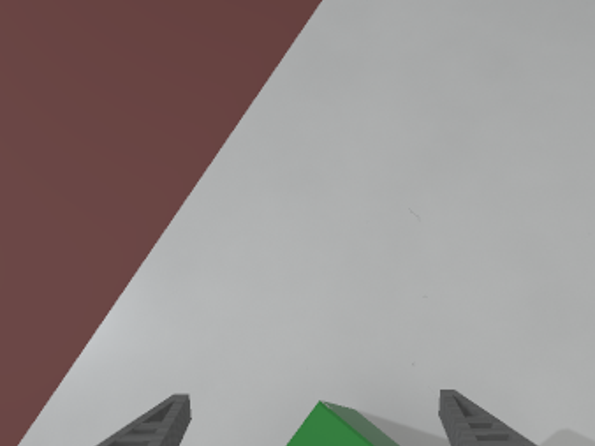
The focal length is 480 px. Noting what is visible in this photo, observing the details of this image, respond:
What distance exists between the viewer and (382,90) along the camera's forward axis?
0.222 m

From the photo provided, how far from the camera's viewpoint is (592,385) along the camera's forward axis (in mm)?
149

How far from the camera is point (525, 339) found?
0.162 metres

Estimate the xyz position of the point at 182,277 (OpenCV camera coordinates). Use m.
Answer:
(-0.050, 0.025, 0.212)

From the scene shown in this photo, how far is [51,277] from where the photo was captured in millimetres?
232

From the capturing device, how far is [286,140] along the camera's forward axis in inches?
8.90

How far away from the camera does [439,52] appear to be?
222mm

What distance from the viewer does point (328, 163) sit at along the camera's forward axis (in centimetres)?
21.5

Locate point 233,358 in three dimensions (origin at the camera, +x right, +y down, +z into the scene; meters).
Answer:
(-0.026, 0.055, 0.190)

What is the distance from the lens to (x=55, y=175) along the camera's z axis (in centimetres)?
25.7

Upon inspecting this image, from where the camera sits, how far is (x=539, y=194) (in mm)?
182
